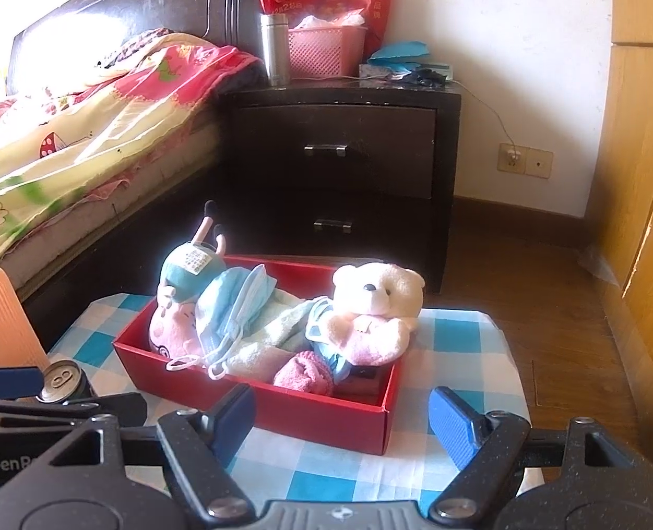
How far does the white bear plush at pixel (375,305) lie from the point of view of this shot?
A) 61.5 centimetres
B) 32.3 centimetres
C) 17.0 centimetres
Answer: B) 32.3 centimetres
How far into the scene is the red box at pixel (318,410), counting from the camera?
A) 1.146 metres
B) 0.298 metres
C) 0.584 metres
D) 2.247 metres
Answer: B) 0.298 metres
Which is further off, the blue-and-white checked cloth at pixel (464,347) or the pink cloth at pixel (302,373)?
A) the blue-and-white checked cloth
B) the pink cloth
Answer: A) the blue-and-white checked cloth
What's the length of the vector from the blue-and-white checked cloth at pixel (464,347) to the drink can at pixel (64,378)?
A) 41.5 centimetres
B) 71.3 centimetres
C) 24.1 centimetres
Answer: A) 41.5 centimetres
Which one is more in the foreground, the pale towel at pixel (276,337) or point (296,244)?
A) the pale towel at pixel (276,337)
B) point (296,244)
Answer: A) the pale towel at pixel (276,337)
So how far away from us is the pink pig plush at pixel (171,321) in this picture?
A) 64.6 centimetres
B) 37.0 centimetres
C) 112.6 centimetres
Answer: B) 37.0 centimetres
